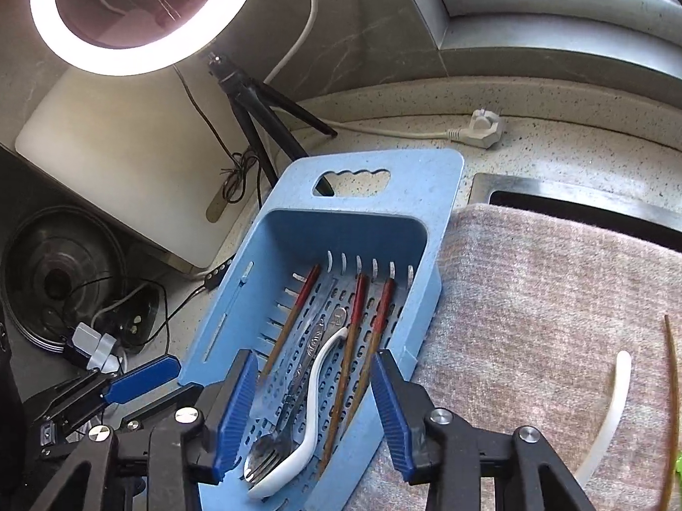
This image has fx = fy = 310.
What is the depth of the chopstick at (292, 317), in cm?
30.8
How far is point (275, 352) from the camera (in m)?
0.291
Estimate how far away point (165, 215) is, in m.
0.382
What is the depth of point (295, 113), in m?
0.350
